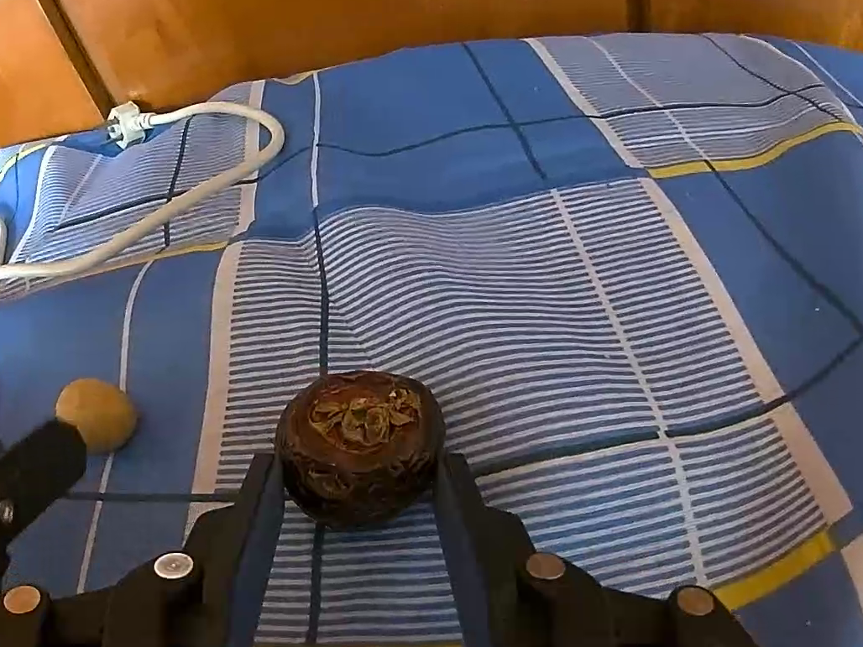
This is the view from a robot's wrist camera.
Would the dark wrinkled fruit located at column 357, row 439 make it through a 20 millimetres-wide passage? No.
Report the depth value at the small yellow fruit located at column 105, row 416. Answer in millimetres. 153 millimetres.
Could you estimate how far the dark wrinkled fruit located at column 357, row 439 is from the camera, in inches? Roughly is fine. 5 inches.
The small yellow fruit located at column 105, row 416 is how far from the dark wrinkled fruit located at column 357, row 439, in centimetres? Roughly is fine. 9 centimetres.
